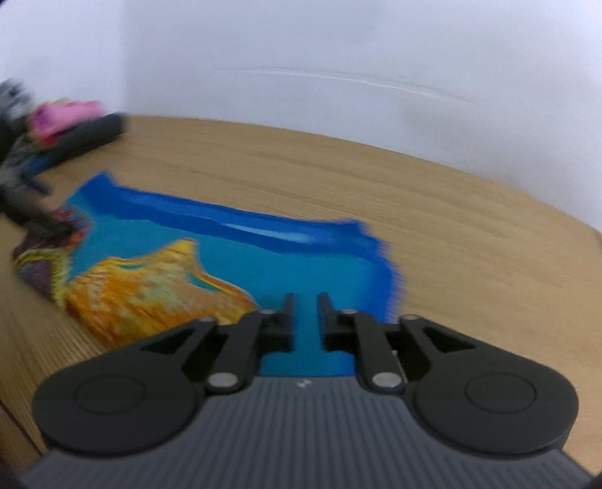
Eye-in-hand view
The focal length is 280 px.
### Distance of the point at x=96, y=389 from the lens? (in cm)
The point at x=96, y=389 sits about 4.8 centimeters away.

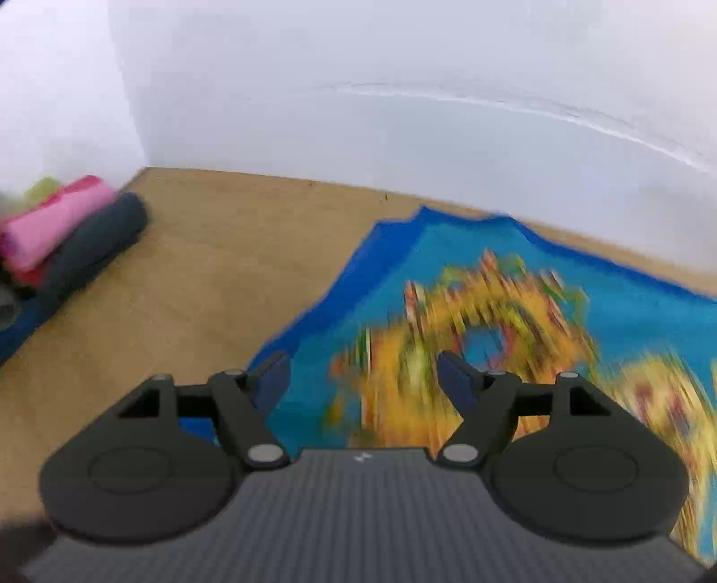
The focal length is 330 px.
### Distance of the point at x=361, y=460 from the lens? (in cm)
The point at x=361, y=460 sits about 5.9 centimeters away.

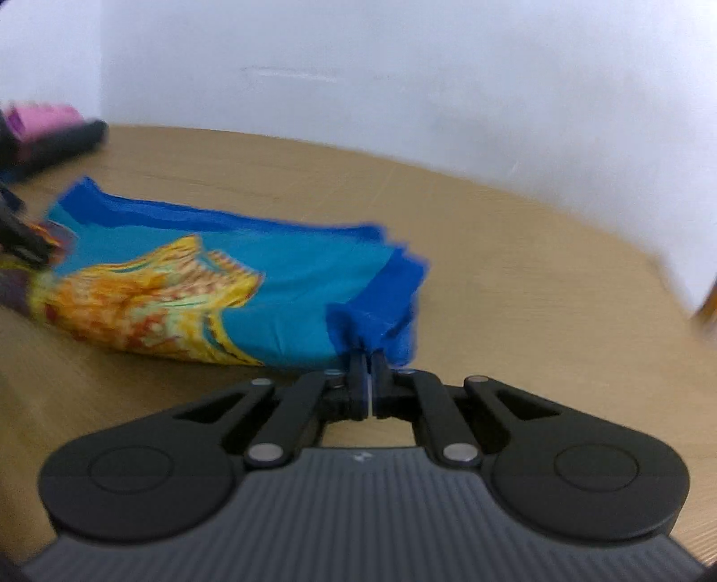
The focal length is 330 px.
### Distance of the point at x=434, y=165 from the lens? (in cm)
The point at x=434, y=165 sits about 52.4 centimeters away.

